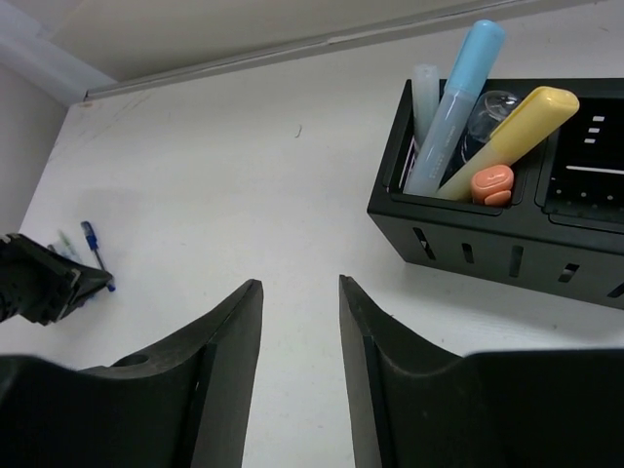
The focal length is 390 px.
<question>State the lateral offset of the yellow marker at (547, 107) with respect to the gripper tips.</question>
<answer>It comes to 12.1cm right.</answer>
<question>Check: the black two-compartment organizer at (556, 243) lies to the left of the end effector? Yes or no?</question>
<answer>No</answer>
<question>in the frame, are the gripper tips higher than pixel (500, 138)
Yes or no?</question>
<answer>No.</answer>
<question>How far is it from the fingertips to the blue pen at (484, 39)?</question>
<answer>The fingertips are 19.0cm from the blue pen at (484, 39).</answer>
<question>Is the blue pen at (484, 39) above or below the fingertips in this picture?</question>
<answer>In the picture, the blue pen at (484, 39) is above the fingertips.</answer>
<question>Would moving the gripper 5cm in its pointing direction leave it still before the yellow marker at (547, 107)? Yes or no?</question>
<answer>Yes</answer>
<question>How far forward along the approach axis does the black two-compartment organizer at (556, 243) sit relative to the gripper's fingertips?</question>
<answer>Around 4.8cm forward.</answer>
